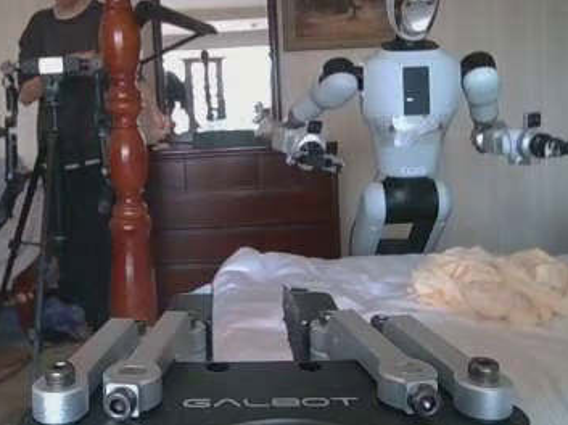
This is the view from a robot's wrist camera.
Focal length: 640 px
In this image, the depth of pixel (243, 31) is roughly 3.5 metres.
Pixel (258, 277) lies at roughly 1.6 metres from the camera.
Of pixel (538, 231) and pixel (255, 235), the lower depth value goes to pixel (255, 235).
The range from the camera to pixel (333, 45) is 3.6 metres.
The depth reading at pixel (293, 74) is 3.6 metres.
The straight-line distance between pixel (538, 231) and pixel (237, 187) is 1.8 metres.
